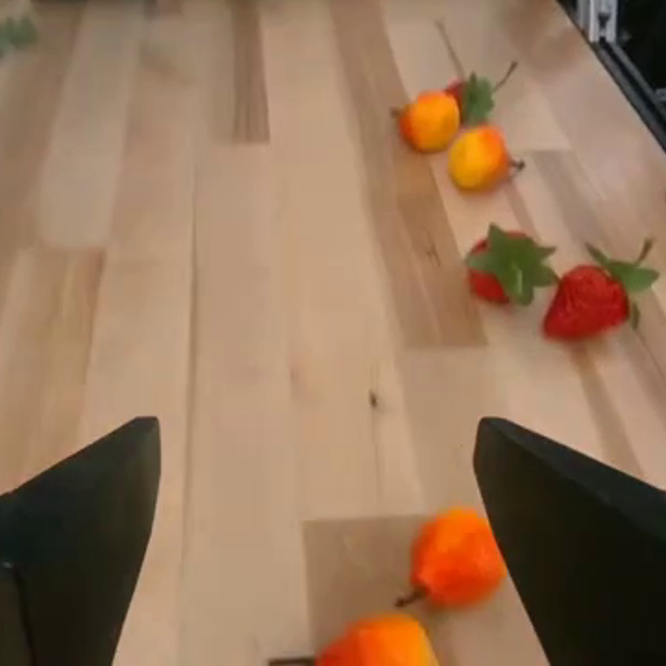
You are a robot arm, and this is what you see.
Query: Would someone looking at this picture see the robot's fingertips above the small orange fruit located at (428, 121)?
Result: No
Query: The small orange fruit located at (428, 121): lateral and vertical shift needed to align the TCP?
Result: Right 75 millimetres and up 56 millimetres
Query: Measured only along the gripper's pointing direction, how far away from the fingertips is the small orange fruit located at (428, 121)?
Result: Around 257 millimetres
